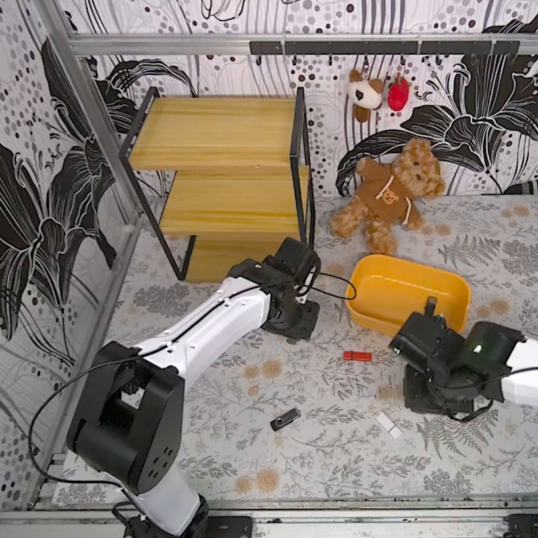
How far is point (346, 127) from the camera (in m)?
1.121
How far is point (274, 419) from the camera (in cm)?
87.6
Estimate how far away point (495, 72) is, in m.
1.018
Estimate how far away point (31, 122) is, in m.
0.855
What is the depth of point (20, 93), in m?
0.822
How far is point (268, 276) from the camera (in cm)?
64.0
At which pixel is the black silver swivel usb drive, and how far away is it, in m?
(292, 415), 0.882 m
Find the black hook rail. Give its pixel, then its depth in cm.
(256, 47), 91.9 cm
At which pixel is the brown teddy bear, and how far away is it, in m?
(391, 196), 1.122 m
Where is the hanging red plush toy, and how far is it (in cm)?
(398, 92), 96.0 cm
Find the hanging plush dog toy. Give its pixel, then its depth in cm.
(366, 95), 96.2 cm
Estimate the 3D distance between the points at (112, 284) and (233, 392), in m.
0.444
